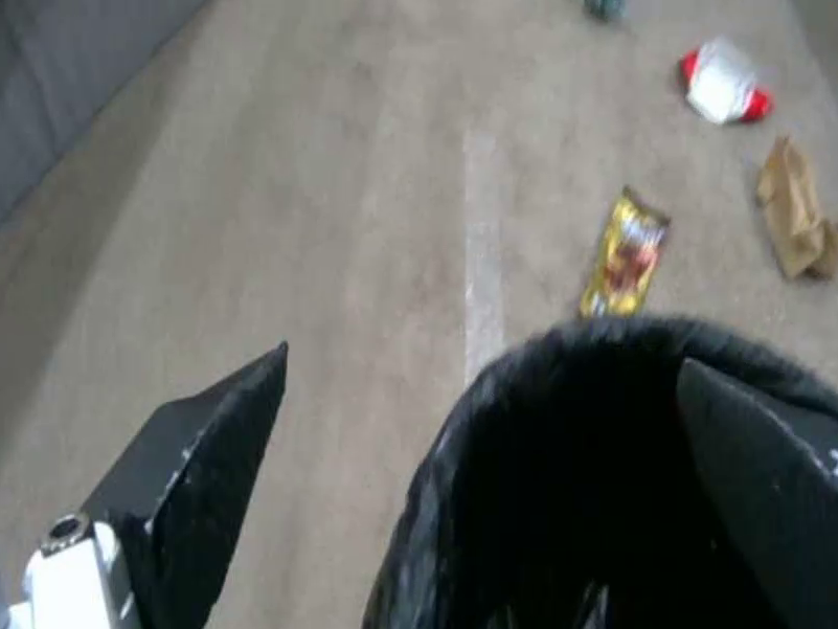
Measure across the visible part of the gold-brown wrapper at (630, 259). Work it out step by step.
Real size ≈ 7.9 cm
Edges: (598, 249), (655, 268)
Size in pixels = √((655 - 598)² + (268 - 249)²) = 60 px
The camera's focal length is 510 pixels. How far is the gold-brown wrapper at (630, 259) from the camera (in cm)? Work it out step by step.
Distance from the camera = focal length × real size / size in pixels = 510 × 7.9 / 60 = 67.2 cm
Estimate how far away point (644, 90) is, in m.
0.858
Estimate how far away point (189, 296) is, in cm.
59.1
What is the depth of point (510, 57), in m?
0.870
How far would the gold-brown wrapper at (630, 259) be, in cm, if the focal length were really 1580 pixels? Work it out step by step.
Distance from the camera = focal length × real size / size in pixels = 1580 × 7.9 / 60 = 208.0 cm
